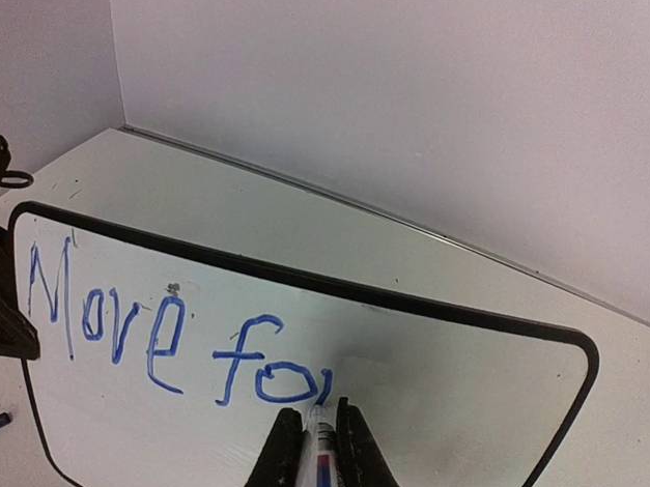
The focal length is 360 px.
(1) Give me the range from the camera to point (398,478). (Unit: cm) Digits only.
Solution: 14.1
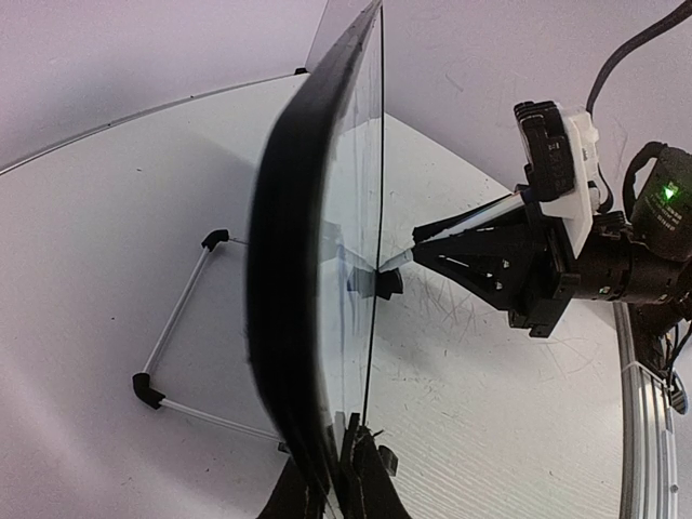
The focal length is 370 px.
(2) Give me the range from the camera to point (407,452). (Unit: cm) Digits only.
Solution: 23.1
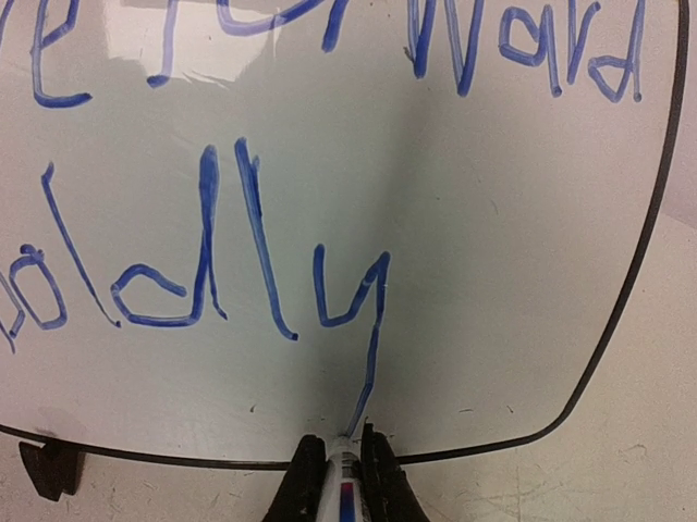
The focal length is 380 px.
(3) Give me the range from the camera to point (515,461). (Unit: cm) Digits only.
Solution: 16.5
